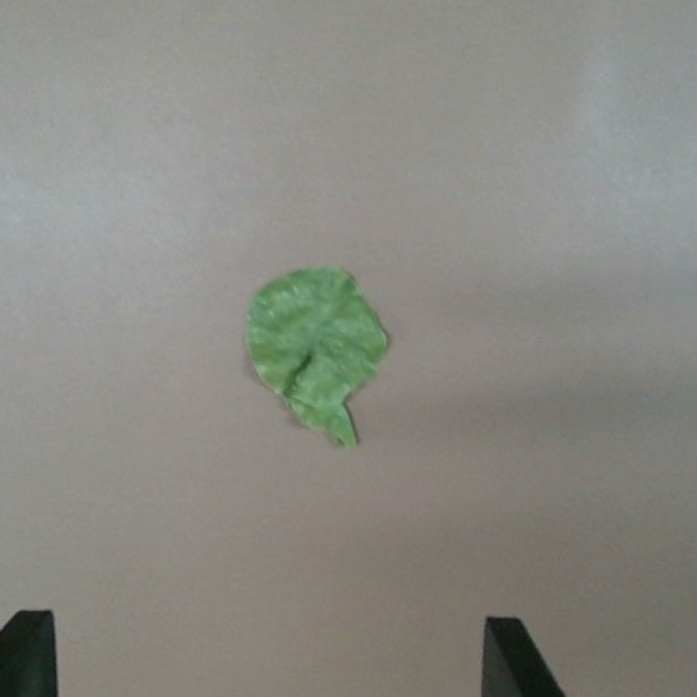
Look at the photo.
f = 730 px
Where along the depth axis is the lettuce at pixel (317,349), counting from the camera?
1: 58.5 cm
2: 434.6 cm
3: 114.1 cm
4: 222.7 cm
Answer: 1
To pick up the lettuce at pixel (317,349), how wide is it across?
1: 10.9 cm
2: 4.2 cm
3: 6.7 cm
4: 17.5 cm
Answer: 1
